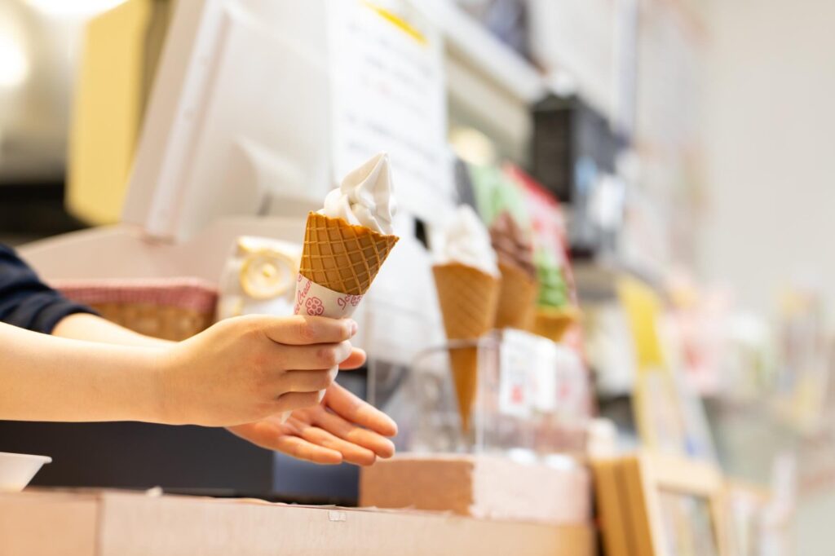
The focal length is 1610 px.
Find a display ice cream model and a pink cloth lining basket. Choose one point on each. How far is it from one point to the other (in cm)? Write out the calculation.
Display ice cream model: pixel (466, 298), depth ≈ 155.2 cm
Pink cloth lining basket: pixel (148, 303), depth ≈ 144.0 cm
Gap across the image ≈ 28.7 cm
Depth gap = 155.2 − 144.0 = 11.2 cm
Distance = √(gap across the image² + depth gap²) = √(28.7² + 11.2²) = 30.8 cm
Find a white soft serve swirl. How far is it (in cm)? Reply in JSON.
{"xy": [365, 196], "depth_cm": 108.8}
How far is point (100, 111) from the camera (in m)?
1.995
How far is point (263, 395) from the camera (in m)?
1.075
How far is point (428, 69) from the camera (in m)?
1.731
